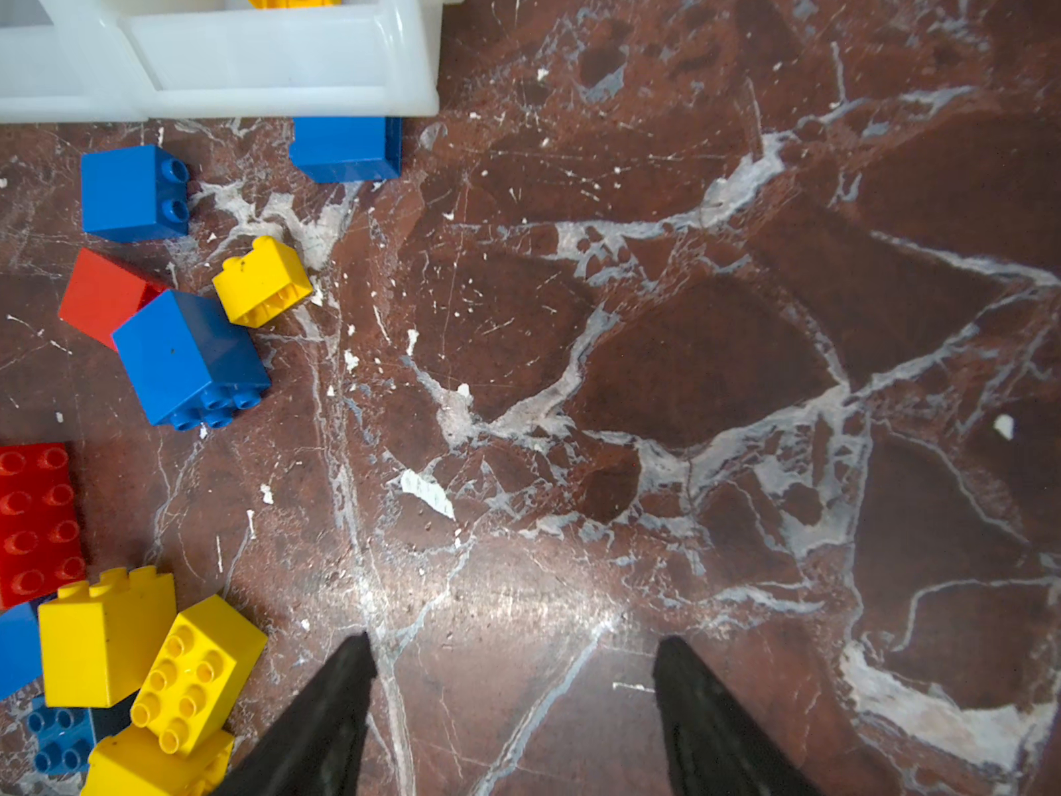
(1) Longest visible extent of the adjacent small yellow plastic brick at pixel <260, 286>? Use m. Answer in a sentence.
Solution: I'd guess 0.035 meters.
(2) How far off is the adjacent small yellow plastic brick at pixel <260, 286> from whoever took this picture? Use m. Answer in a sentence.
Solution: I'd say 0.180 meters.
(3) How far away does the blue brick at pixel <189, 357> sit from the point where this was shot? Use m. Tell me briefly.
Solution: Approximately 0.168 meters.
